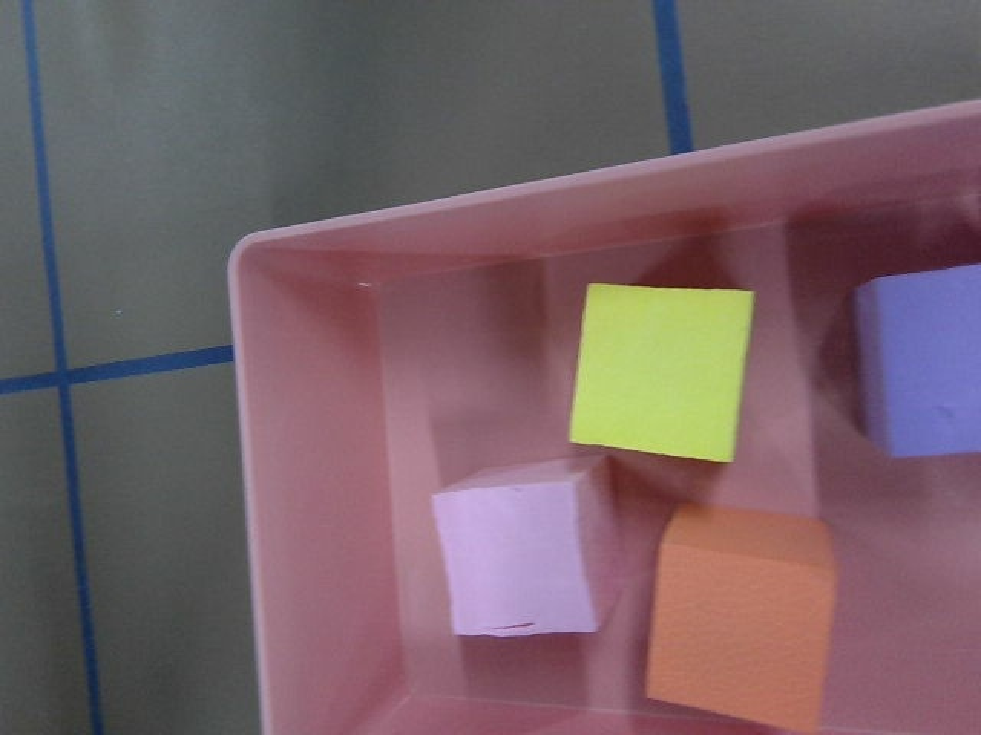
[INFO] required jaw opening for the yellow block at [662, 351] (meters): 0.060
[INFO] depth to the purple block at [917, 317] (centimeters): 23.4
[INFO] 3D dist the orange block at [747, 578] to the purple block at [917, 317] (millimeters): 107
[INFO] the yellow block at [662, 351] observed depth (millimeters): 263
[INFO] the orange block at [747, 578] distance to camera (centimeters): 25.4
